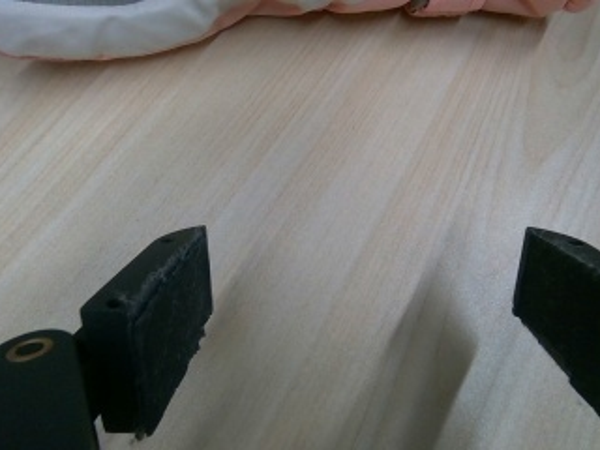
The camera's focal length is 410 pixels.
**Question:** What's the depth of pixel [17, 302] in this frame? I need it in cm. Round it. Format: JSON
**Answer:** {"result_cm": 11}

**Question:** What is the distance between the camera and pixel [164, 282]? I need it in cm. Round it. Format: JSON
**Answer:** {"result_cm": 7}

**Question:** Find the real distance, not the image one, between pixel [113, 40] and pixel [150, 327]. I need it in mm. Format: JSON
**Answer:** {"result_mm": 112}

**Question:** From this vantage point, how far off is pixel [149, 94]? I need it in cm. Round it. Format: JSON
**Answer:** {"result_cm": 14}

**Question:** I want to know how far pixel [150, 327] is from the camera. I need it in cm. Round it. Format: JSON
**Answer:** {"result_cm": 6}

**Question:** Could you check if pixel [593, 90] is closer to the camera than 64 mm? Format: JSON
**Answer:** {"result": false}

